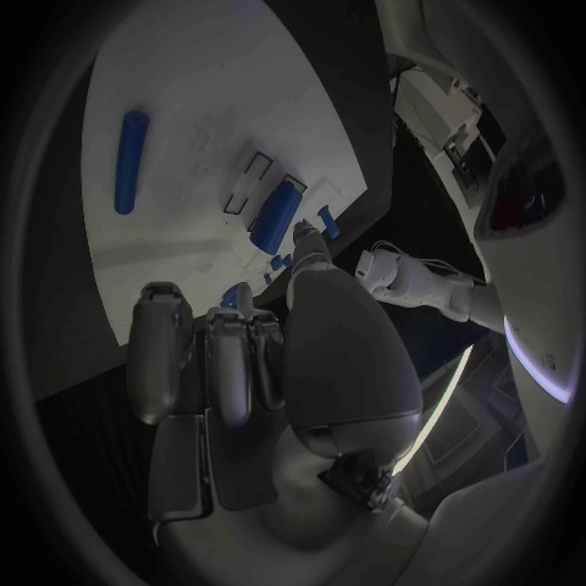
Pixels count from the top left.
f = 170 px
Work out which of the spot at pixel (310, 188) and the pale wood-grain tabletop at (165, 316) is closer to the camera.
not found
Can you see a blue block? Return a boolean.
true
